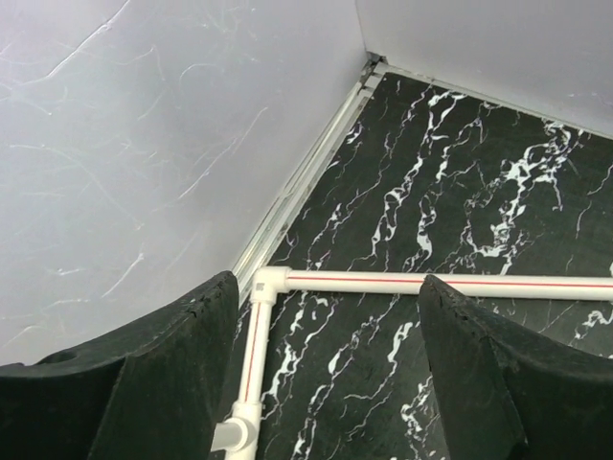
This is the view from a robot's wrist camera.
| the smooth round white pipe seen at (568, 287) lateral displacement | right by 26.0 cm |
